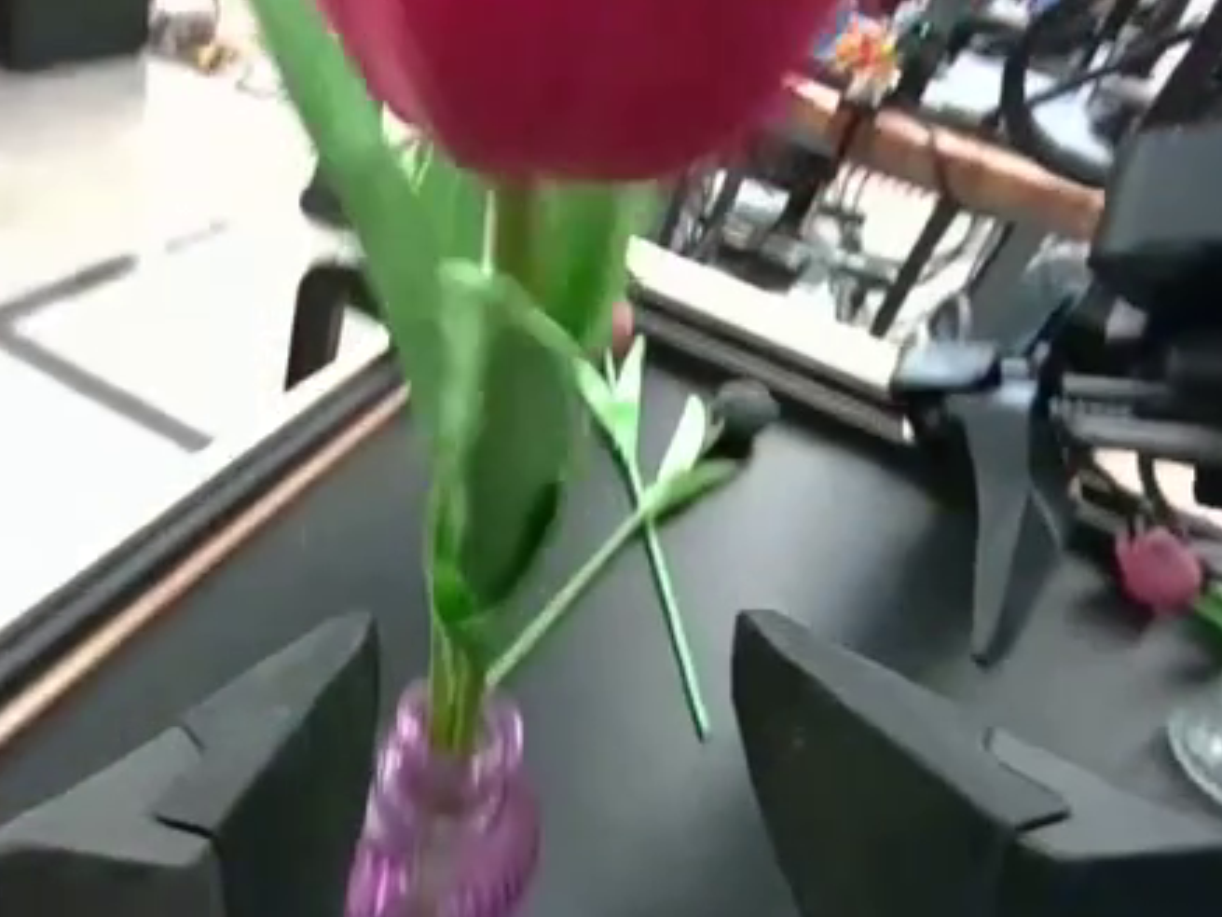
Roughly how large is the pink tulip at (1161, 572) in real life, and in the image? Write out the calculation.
Real size ≈ 4.6 cm
Edge pixels: (1151, 533), (1171, 611)
Apparent size = √((1171 − 1151)² + (611 − 533)²) = 81 px
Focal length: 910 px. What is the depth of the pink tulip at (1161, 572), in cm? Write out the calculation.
Depth = focal length × real size / apparent size = 910 × 4.6 / 81 = 51.7 cm
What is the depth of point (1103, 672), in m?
0.47
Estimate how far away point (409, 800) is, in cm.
20.7
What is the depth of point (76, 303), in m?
2.02
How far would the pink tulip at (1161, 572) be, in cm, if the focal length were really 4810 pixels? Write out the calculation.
Depth = focal length × real size / apparent size = 4810 × 4.6 / 81 = 273.2 cm
